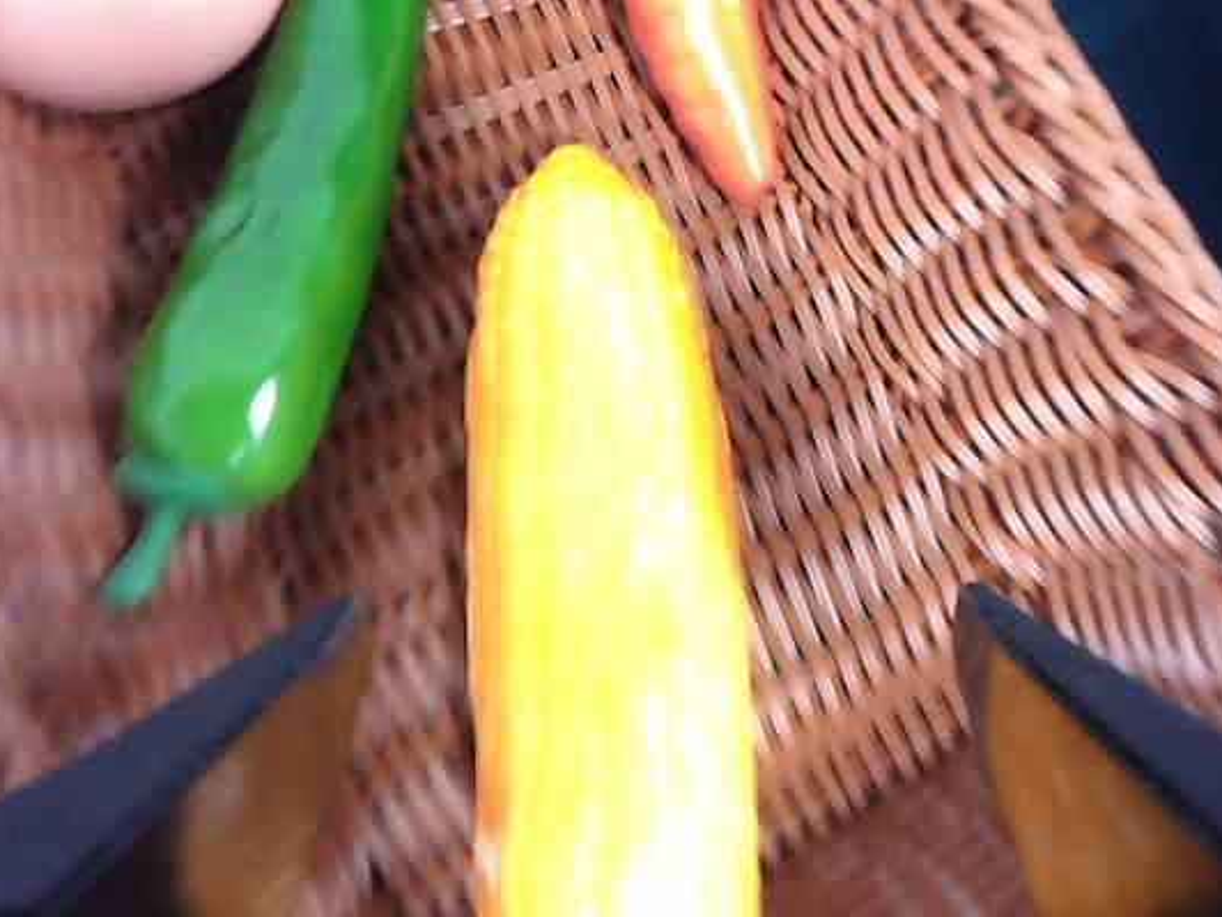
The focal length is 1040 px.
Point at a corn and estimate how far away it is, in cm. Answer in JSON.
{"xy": [605, 575], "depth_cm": 16.2}
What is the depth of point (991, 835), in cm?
18.4
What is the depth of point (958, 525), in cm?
21.2
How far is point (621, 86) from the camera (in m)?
0.230
